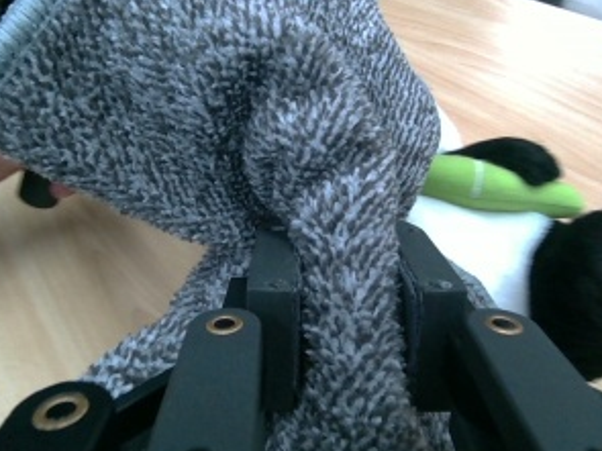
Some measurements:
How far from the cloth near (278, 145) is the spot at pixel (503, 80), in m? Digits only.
0.346

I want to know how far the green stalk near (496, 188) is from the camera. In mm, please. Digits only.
149

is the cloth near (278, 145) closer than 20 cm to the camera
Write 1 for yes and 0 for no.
1

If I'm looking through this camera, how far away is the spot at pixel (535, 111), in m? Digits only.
0.336

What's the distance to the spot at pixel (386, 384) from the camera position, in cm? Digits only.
7.4

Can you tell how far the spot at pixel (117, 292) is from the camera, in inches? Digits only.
10.5

